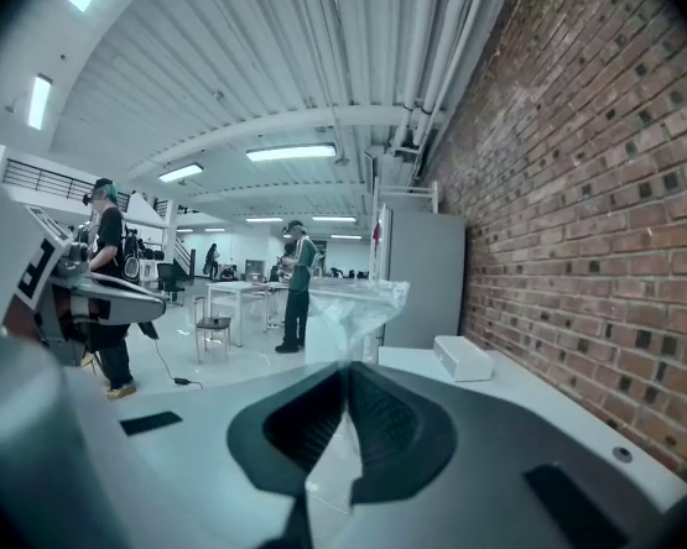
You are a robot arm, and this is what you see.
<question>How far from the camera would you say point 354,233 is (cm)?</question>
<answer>about 397 cm</answer>
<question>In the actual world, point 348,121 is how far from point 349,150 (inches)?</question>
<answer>about 33 in</answer>
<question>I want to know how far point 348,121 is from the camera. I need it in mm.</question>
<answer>about 1712 mm</answer>
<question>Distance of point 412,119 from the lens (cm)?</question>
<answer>about 152 cm</answer>
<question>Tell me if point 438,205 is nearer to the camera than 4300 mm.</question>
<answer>yes</answer>
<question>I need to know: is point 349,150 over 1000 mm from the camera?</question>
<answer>yes</answer>
